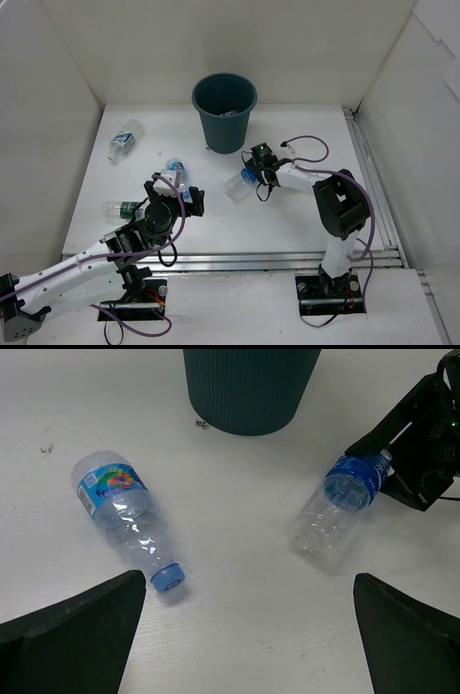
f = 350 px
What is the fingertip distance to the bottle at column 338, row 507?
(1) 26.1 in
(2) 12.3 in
(2) 12.3 in
